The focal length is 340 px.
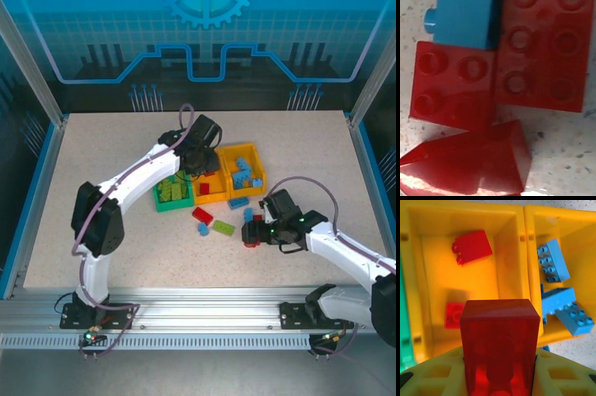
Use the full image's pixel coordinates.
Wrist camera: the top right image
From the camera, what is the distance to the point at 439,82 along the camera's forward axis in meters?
0.127

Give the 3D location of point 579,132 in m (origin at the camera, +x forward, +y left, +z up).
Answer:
(0.142, -0.032, -0.014)

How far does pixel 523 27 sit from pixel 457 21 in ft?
0.076

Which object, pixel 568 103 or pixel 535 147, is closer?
pixel 568 103

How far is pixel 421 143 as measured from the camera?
150mm

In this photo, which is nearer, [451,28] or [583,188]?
[451,28]

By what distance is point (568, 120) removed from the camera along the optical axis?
0.142 m

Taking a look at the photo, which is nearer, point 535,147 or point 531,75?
point 531,75

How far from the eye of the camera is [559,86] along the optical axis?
12.1 centimetres

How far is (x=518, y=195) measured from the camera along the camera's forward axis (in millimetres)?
123

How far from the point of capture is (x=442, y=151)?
0.122 metres

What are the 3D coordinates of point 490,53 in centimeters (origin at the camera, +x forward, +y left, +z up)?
(12.3, 0.3, 1.6)

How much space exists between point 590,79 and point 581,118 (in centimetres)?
1.6

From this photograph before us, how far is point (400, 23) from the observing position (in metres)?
0.148

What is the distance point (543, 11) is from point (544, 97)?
30 mm

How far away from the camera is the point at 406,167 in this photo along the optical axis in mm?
123

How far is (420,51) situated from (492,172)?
5.3cm

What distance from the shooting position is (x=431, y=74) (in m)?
0.124

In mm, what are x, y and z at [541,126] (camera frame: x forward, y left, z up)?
(144, -18, -12)

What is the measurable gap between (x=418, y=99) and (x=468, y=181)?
0.036 meters

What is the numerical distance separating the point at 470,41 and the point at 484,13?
0.011 metres
